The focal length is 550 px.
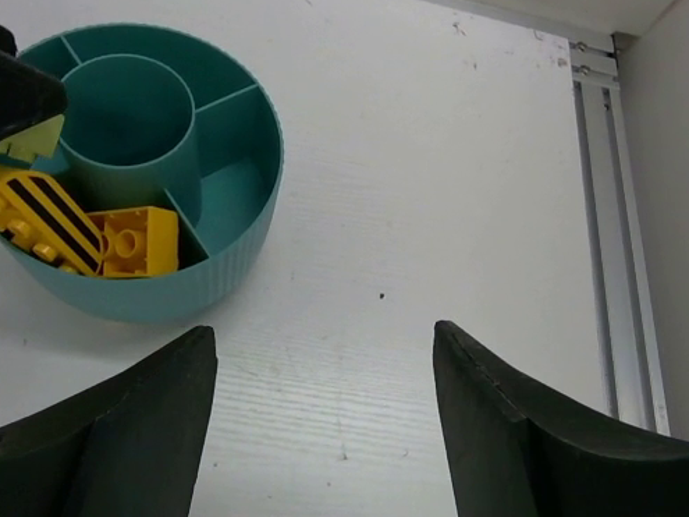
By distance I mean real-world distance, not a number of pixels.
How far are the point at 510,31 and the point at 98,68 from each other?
14.93 inches

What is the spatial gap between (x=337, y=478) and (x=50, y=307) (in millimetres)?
196

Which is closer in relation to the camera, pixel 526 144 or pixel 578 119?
pixel 526 144

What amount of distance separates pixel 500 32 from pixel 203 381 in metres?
0.464

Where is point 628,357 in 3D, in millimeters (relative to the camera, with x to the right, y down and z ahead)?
(211, 73, 405)

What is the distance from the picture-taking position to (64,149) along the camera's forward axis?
0.234 meters

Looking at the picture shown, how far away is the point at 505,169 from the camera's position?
43.5 cm

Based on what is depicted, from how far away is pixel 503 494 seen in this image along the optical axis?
83 millimetres

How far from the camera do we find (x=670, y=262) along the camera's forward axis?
0.446 meters

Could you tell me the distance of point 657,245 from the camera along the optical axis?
0.458 meters

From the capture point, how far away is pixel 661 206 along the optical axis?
18.38 inches

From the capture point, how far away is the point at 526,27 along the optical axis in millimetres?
512

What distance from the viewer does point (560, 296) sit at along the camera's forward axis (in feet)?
1.315

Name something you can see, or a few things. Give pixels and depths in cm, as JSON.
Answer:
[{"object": "metal rail", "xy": [606, 233], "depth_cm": 44.8}]

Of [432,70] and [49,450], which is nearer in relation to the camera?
[49,450]

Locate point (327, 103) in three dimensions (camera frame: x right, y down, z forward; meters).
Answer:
(-0.013, -0.118, 0.422)

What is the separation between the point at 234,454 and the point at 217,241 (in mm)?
126
